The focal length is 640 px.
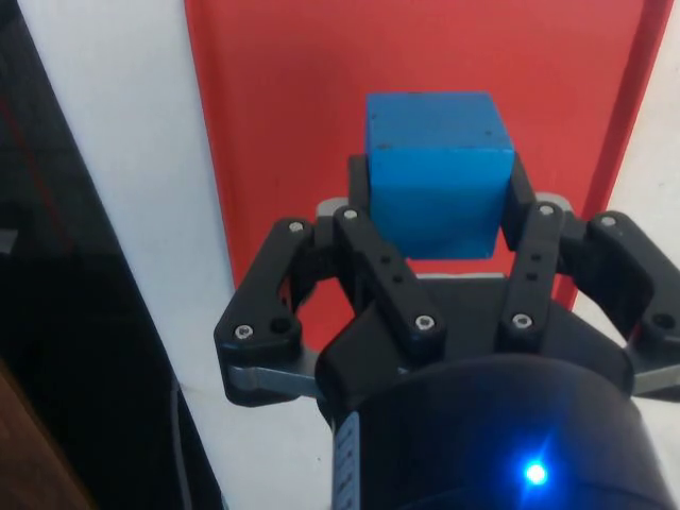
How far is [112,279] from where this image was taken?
1.585 meters

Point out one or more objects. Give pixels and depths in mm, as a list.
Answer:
- tray (276, 96): 400 mm
- large blue block (435, 170): 195 mm

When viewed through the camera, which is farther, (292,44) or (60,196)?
(60,196)

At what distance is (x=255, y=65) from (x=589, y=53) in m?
0.193

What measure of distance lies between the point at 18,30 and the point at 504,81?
1.128m

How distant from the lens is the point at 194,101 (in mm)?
410

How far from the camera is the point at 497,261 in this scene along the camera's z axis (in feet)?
1.580

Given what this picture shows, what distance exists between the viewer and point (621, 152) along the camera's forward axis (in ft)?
1.329

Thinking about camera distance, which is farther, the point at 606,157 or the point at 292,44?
the point at 606,157

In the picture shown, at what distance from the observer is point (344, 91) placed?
1.299 feet

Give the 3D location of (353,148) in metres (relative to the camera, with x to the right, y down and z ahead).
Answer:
(0.007, -0.078, 0.424)

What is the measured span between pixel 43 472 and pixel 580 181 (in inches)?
28.29

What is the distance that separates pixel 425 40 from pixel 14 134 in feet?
4.101

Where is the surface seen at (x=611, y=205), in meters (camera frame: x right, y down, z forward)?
(0.186, -0.042, 0.450)

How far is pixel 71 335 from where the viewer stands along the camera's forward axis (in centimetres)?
155.6

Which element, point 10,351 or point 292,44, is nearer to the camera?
point 292,44

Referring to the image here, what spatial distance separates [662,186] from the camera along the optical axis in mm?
437

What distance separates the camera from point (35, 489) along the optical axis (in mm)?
836
